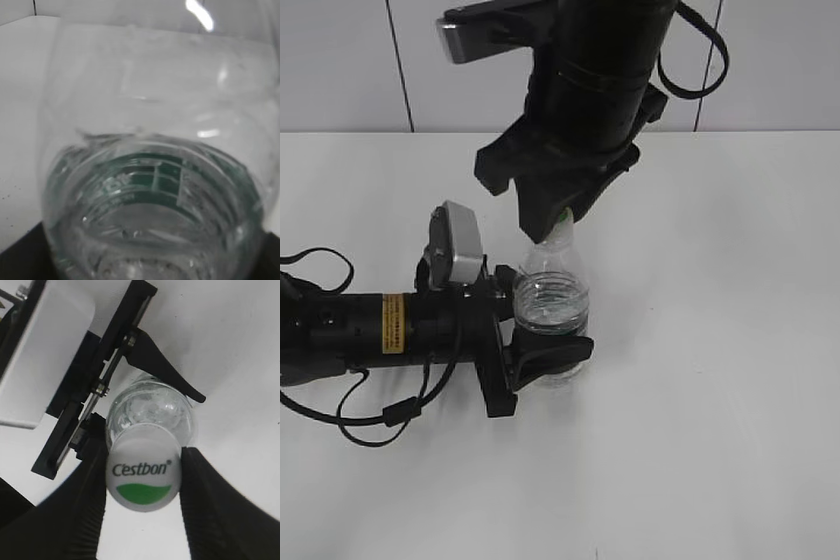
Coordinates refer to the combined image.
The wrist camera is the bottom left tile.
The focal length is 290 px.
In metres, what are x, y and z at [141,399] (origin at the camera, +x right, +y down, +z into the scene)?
(0.001, -0.012, 0.169)

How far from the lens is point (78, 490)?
86 millimetres

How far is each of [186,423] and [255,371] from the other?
12.7 centimetres

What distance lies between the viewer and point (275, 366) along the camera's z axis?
26.0cm

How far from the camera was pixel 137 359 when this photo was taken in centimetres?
19.1

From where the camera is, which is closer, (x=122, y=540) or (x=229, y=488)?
(x=229, y=488)

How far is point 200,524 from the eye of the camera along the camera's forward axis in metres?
0.089

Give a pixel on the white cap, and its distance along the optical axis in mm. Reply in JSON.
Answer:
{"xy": [144, 476], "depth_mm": 109}

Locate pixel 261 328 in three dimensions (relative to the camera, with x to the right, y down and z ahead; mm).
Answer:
(110, -82, 254)

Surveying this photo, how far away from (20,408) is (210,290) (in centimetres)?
20.4

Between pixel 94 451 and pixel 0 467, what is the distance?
24.5 centimetres

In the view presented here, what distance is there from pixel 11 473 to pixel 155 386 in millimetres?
217

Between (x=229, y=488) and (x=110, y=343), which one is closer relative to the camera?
(x=229, y=488)

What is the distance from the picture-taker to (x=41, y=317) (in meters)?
0.113

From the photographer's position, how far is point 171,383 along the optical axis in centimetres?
20.2

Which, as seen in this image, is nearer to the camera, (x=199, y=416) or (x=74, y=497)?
(x=74, y=497)

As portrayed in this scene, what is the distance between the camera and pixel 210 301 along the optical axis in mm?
254

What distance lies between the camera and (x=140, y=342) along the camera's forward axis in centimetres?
18.8
